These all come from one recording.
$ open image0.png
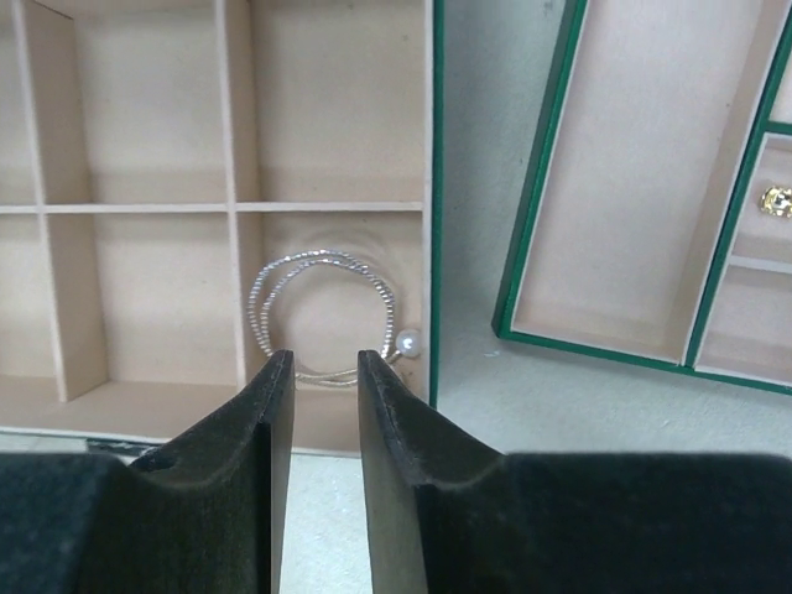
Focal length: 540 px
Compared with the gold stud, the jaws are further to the left in the image.
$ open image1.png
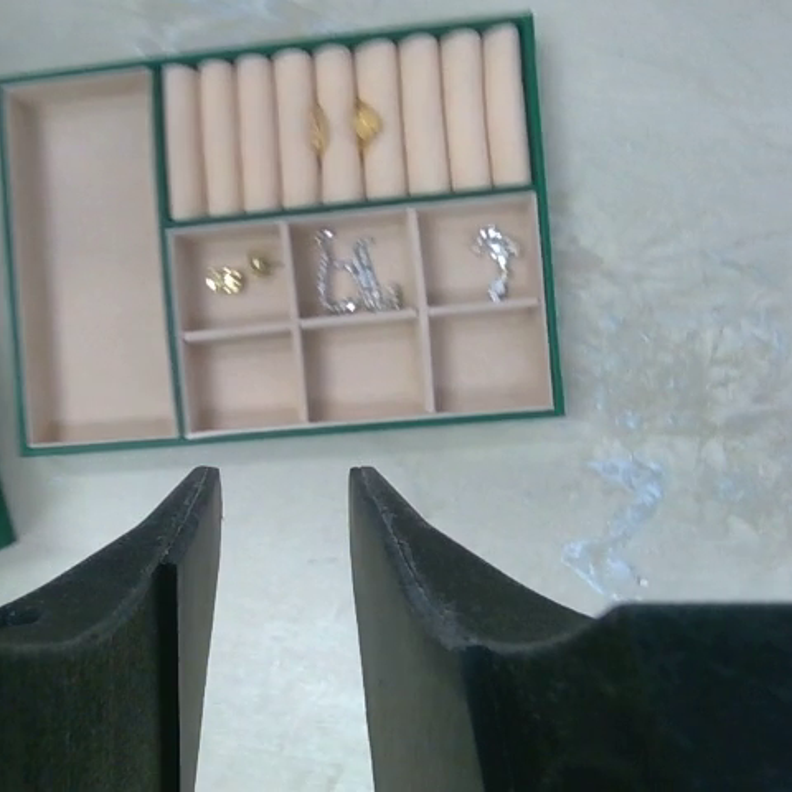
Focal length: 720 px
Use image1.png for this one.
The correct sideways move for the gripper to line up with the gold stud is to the left.
